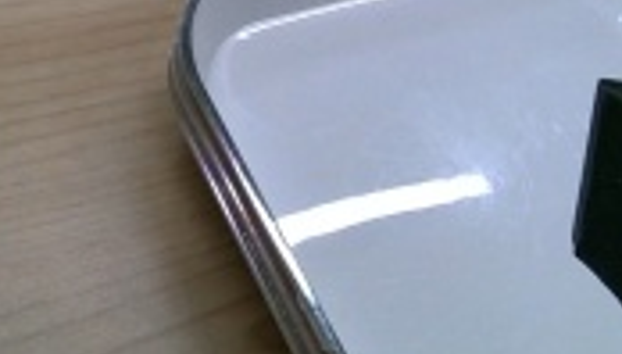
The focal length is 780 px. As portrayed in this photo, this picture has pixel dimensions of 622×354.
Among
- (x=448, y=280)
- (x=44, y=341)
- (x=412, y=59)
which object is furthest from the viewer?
(x=412, y=59)

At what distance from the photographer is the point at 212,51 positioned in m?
0.171

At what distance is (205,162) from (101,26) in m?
0.052

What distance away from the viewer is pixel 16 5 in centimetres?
17.1

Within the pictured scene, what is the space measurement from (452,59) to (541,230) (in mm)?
46

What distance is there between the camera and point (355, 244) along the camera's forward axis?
0.167 metres

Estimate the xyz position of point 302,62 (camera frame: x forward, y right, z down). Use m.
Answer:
(0.183, -0.002, -0.027)

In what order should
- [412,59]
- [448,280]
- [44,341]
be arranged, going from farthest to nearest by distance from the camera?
1. [412,59]
2. [448,280]
3. [44,341]

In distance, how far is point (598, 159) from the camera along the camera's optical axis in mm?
95

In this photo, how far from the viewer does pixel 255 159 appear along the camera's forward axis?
0.551 ft

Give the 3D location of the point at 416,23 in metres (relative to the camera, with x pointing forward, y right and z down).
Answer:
(0.200, 0.026, -0.039)

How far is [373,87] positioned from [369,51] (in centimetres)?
1.0

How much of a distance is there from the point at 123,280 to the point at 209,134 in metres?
0.034

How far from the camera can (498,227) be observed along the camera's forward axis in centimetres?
18.1

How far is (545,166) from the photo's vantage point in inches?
7.58

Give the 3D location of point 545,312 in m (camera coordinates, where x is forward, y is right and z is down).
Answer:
(0.175, 0.048, 0.028)

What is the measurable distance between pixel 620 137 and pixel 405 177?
0.089 metres

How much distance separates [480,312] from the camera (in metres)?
0.170

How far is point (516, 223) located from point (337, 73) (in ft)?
0.170

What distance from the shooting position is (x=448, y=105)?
19.2 cm

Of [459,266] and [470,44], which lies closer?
[459,266]

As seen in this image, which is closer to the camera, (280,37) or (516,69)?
(280,37)
